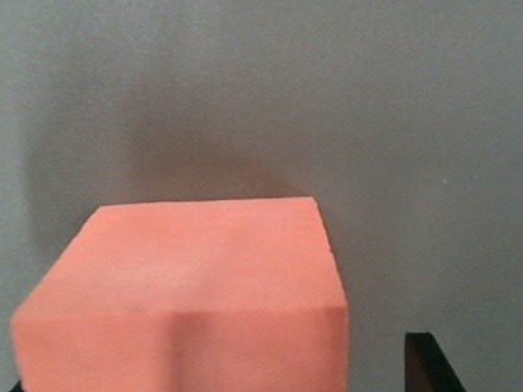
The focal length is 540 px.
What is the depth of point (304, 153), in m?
0.153
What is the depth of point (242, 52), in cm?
14.5
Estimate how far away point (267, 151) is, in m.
0.152
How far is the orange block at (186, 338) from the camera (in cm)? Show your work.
Real span ≈ 6.0 cm
Edge pixels: (13, 338), (346, 338)
Span in the image = 346 - 13 = 333 px
Distance from the camera = focal length * real span / span in the image = 540 * 6.0 / 333 = 9.7 cm
